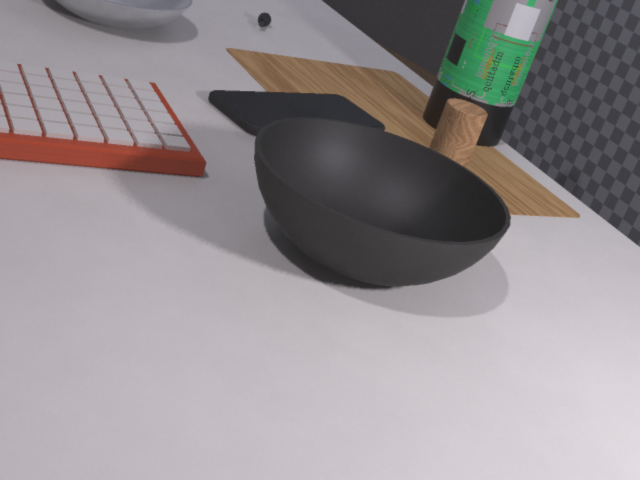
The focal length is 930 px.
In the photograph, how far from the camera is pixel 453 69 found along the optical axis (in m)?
0.83

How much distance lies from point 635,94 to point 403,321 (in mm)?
757

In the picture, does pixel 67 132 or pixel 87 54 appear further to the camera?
pixel 87 54

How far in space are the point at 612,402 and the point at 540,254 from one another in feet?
0.57

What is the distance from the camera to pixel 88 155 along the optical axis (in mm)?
572

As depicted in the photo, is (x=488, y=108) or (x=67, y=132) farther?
(x=488, y=108)

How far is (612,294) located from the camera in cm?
64.5

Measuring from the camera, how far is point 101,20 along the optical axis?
0.81 metres

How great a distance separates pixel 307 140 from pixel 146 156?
0.344 feet

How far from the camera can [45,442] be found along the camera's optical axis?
0.36 metres

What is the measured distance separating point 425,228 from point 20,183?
0.25 m

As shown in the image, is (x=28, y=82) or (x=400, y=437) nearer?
(x=400, y=437)

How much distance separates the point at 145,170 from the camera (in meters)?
0.59

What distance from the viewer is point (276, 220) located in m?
0.54

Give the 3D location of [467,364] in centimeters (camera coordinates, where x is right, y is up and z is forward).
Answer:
(8.0, -6.7, 50.5)

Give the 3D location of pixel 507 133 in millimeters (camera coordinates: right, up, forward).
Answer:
(273, 155, 1359)

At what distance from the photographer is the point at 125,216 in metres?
0.54
